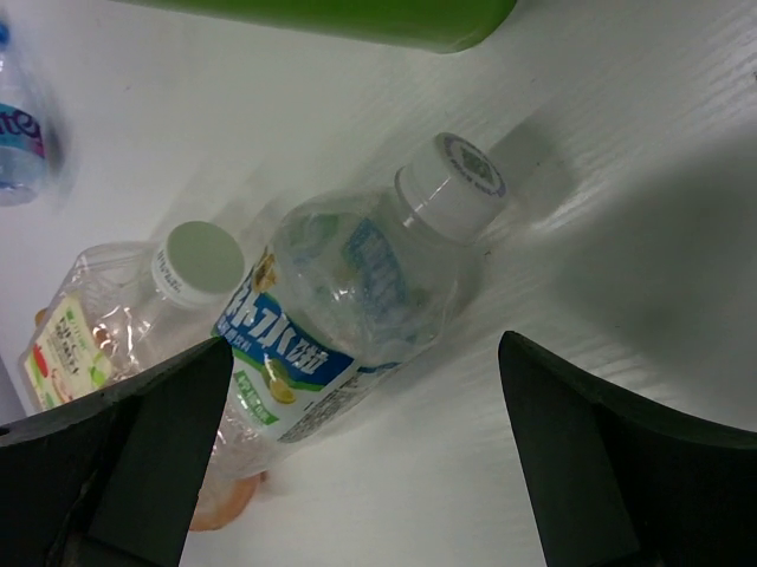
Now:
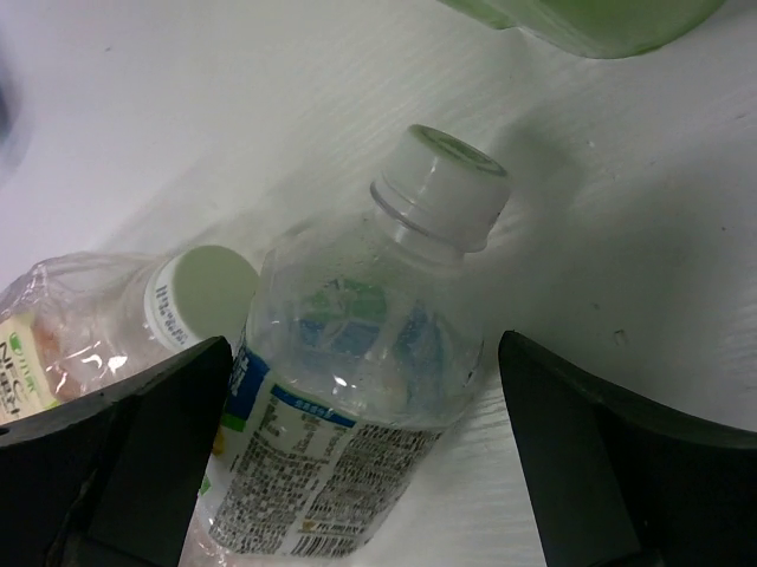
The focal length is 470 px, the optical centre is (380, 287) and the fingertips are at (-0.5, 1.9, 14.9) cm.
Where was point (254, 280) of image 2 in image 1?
[238, 250]
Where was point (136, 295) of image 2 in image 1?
[148, 269]
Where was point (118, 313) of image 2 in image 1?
[139, 286]
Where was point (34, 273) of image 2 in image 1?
[79, 261]
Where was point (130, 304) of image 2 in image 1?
[146, 277]
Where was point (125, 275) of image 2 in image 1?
[140, 256]
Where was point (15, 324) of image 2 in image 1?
[69, 300]
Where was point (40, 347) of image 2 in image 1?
[87, 316]
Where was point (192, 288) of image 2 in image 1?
[184, 254]
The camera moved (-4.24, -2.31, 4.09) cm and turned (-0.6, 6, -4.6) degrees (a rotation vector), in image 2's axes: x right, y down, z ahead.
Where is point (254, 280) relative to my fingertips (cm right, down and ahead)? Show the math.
Same point in image 1: (238, 250)
Lens distortion: small
With the camera's turn undone = (238, 250) rotated by (0.6, -6, 4.6) degrees = (186, 230)
Disparity in x = 186 - 254 = -68 px
Pixels from centre = 186 - 380 = -194 px
Depth = (focal length * move right - pixels from centre * move ahead) / disparity = (470 * (-4.24) - (-194) * 4.09) / (-68) = (-1992.8 - (-793.46)) / (-68) = -1199.34 / (-68) = 17.6 cm
Right of the camera = (x - centre x) * depth / focal length = (254 - 380) * 17.6 / 470 = -4.7 cm
Down from the camera = (y - centre y) * depth / focal length = (280 - 287) * 17.6 / 470 = -0.3 cm
Offset = (right, down, depth) - fingertips = (-4.7, -0.3, 17.6) - (-0.5, 1.9, 14.9) = (-4.2, -2.2, 2.7) cm
Between the fingers? no
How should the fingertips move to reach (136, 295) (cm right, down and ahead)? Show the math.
Same point in image 1: (148, 269)
Lens distortion: small
With the camera's turn undone = (148, 269) rotated by (0.6, -6, 4.6) degrees = (86, 241)
Disparity in y = 241 - 295 = -54 px
Pixels from centre = 241 - 287 = -46 px
Depth = (focal length * move down - pixels from centre * move ahead) / disparity = (470 * (-2.31) - (-46) * 4.09) / (-54) = (-1085.7 - (-188.14)) / (-54) = -897.56 / (-54) = 16.6 cm
Right of the camera = (x - centre x) * depth / focal length = (136 - 380) * 16.6 / 470 = -8.6 cm
Down from the camera = (y - centre y) * depth / focal length = (295 - 287) * 16.6 / 470 = 0.3 cm
Offset = (right, down, depth) - fingertips = (-8.6, 0.3, 16.6) - (-0.5, 1.9, 14.9) = (-8.1, -1.6, 1.7) cm
Between the fingers? no
